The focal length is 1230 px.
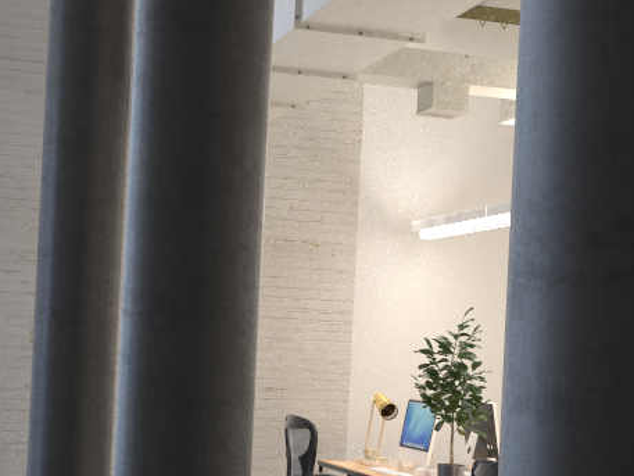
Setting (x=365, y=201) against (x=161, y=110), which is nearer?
(x=161, y=110)

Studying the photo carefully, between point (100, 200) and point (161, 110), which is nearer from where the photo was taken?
point (161, 110)

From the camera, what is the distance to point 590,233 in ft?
5.30

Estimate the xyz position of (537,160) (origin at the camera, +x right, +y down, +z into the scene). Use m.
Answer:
(0.30, -0.10, 1.71)

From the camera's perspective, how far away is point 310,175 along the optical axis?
30.9ft

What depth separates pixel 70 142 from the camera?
744cm

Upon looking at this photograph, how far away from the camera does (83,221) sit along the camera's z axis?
24.3 feet

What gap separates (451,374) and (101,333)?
2112 millimetres

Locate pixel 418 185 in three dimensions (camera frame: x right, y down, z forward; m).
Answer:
(0.77, -0.40, 9.71)

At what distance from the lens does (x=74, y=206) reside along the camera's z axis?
24.3ft

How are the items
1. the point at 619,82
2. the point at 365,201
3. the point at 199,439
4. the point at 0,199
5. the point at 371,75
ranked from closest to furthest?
the point at 619,82 < the point at 199,439 < the point at 371,75 < the point at 0,199 < the point at 365,201

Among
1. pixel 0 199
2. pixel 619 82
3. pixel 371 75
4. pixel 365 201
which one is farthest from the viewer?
pixel 365 201

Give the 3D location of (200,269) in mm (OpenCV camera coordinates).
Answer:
(-423, 115, 4455)

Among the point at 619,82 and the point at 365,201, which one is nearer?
the point at 619,82

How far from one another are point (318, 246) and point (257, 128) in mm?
4806

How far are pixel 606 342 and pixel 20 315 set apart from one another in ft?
24.5

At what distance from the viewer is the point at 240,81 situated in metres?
4.57

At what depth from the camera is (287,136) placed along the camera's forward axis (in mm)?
9389

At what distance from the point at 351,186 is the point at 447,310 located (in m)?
1.23

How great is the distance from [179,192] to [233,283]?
0.39 m

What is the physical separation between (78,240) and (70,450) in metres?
1.27

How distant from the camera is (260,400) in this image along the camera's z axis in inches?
361

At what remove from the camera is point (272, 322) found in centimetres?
925
